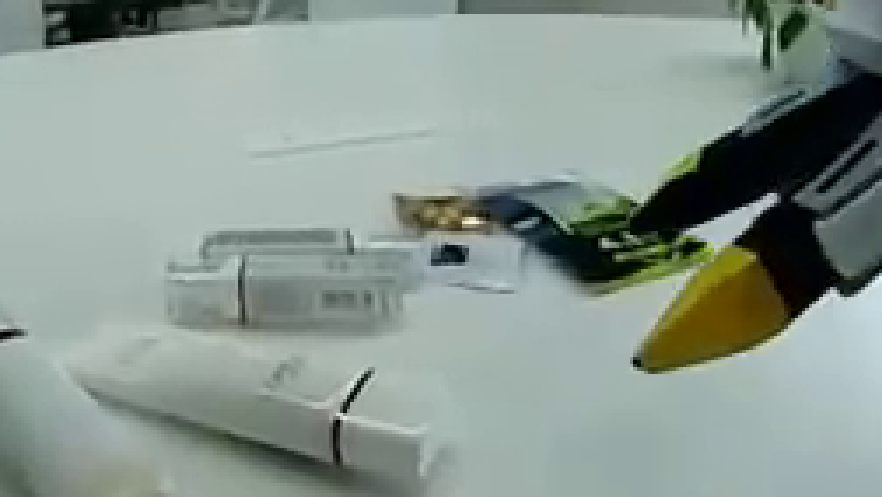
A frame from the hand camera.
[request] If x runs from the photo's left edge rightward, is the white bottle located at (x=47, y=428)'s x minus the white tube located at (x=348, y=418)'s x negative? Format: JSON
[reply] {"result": "yes"}
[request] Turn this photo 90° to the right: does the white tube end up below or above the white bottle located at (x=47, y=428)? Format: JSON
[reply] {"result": "below"}
